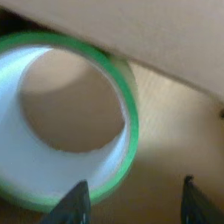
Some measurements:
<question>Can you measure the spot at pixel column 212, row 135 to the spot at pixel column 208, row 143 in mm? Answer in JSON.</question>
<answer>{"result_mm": 7}</answer>
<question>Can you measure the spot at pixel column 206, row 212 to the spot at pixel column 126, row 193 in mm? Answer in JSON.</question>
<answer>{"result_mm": 127}</answer>
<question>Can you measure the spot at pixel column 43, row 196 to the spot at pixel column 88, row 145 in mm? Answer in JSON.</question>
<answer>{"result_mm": 46}</answer>
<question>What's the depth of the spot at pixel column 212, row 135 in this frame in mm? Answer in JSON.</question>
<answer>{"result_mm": 166}</answer>
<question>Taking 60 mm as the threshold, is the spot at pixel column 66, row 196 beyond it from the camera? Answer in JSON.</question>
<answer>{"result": true}</answer>
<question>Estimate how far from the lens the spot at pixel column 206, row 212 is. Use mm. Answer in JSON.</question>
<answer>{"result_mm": 66}</answer>
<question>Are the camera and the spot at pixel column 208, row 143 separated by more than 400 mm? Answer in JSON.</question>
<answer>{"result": false}</answer>
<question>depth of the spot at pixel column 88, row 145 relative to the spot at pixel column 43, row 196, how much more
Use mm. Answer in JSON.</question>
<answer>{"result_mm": 29}</answer>
